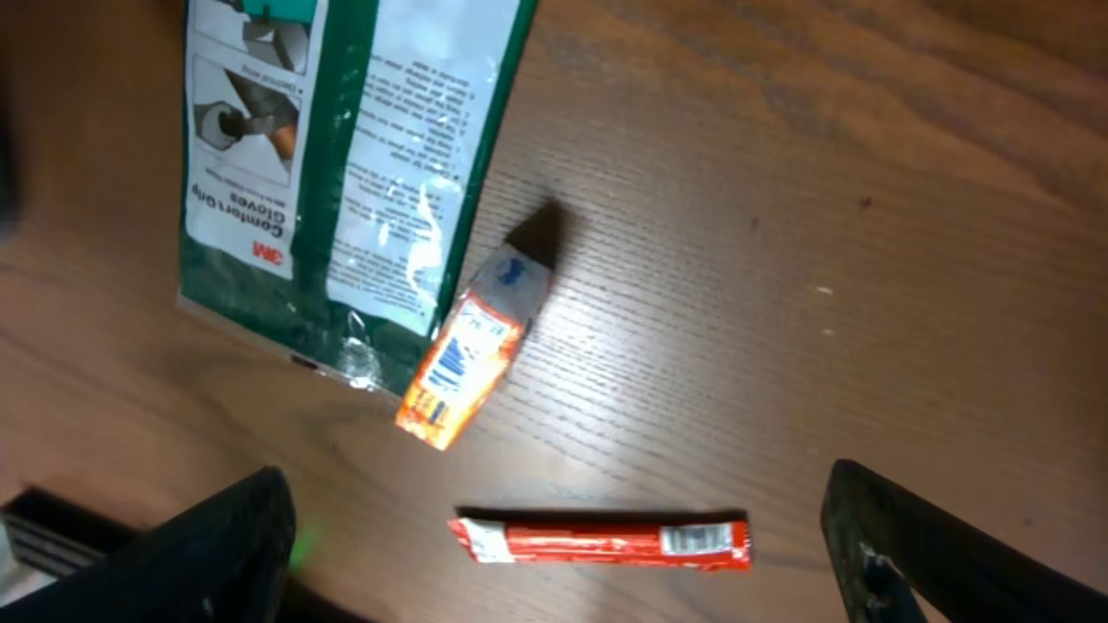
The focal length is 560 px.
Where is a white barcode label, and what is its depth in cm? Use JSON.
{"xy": [686, 539], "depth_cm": 27.0}
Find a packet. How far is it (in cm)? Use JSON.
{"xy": [348, 94], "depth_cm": 21.8}
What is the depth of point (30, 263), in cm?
32.2
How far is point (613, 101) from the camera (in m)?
0.207
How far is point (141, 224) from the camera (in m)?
0.289
